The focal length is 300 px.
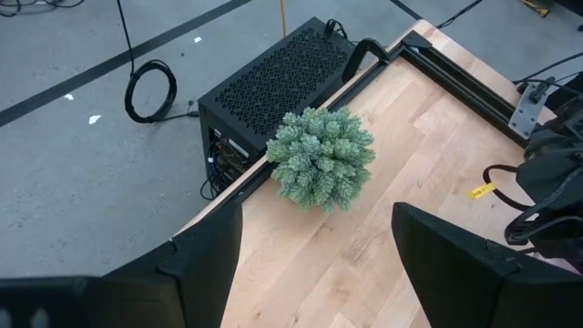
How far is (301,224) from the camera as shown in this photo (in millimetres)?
457

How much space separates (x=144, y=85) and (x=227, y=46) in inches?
21.56

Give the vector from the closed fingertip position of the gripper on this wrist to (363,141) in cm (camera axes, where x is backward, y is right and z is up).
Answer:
(-28.7, 8.4, 5.3)

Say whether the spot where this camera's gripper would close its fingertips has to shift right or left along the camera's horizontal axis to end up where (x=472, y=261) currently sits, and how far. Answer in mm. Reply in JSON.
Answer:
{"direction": "right", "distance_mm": 31}

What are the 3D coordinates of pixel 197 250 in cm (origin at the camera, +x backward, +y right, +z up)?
(-7.0, -2.3, -2.0)

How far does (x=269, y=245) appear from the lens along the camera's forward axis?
0.431 metres

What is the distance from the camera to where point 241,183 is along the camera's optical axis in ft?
1.484

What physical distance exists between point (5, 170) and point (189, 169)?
71.6cm

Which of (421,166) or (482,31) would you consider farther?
(482,31)

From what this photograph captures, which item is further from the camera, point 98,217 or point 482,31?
point 482,31

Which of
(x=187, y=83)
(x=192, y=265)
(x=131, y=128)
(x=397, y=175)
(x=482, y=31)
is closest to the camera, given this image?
(x=192, y=265)

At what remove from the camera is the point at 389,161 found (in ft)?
1.806

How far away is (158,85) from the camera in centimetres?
149.7

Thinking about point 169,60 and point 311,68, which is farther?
point 169,60

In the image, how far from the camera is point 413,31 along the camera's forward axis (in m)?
0.718

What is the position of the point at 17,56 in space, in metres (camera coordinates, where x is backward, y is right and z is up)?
(-1.437, -1.359, 0.546)

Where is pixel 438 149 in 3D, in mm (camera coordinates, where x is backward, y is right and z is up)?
(-592, 292, 34)

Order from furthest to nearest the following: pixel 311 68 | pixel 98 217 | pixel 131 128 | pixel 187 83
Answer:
pixel 187 83
pixel 131 128
pixel 98 217
pixel 311 68

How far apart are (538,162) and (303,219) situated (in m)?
0.306

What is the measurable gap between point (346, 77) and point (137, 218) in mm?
1014

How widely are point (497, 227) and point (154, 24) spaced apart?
193.5cm

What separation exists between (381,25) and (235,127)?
175.7 cm

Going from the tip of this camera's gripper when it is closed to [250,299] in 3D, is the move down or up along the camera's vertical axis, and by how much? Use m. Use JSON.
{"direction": "down", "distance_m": 0.158}

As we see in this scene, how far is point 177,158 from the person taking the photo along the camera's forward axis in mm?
1361

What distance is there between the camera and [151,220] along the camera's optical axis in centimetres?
121.7

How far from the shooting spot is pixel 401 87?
651 millimetres

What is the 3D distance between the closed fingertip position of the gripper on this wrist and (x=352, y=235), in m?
0.379
